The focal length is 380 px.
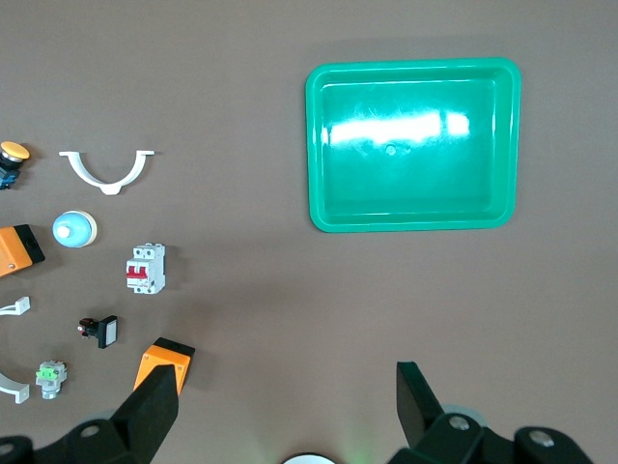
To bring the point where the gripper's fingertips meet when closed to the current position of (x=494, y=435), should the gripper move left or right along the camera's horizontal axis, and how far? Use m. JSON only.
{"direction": "right", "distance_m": 0.063}

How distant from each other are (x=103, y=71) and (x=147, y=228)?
26.8 centimetres

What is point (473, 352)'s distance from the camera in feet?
2.20

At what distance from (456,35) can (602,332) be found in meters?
0.57

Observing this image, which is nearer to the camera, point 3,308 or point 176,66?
point 176,66

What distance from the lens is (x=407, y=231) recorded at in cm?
63.9

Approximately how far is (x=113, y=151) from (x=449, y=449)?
0.68 metres

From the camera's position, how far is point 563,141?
0.61m

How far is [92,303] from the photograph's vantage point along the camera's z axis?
0.67 metres

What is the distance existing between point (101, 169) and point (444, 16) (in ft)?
2.03

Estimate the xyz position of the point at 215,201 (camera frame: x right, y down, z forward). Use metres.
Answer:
(-0.163, -0.055, 0.640)

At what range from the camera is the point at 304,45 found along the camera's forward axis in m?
0.60

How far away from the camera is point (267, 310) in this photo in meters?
0.67

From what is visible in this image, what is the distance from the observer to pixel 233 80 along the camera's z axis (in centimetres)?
60.9

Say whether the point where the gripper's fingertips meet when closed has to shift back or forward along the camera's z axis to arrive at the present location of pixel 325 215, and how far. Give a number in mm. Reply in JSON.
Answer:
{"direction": "forward", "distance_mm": 459}

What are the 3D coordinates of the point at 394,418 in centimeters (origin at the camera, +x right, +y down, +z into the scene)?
(15.6, 34.5, 69.4)

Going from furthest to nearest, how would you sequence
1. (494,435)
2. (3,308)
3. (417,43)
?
1. (3,308)
2. (417,43)
3. (494,435)

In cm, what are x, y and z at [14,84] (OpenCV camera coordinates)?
(-49.3, -24.8, 61.7)

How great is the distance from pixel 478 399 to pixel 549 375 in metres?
0.14

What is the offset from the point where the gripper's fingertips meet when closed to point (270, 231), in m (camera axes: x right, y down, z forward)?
(-0.059, -0.063, 0.482)

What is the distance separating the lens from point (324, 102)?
0.61m

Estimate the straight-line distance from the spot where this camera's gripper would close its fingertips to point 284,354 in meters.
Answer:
0.54

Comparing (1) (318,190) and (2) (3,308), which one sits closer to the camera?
(1) (318,190)

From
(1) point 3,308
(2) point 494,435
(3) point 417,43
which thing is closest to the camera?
(2) point 494,435

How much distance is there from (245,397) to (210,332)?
0.470 feet

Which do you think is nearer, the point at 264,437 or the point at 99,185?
the point at 99,185

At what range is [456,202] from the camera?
629 millimetres
